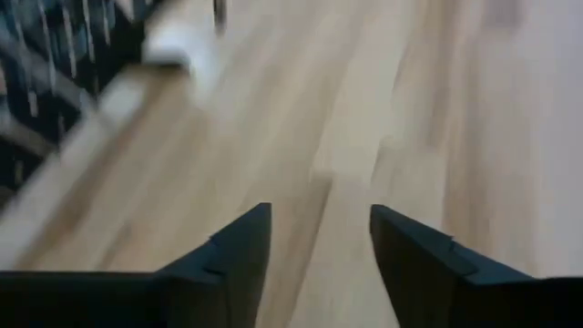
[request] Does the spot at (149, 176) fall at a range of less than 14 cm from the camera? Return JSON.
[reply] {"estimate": false}
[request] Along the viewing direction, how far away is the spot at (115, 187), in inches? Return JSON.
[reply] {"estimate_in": 10.6}
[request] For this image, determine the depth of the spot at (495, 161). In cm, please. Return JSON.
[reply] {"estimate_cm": 19.1}
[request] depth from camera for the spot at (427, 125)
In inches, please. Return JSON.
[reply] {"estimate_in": 8.7}
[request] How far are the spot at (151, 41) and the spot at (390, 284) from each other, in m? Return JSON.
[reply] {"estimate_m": 0.466}
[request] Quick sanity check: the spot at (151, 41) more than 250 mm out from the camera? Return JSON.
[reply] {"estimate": true}
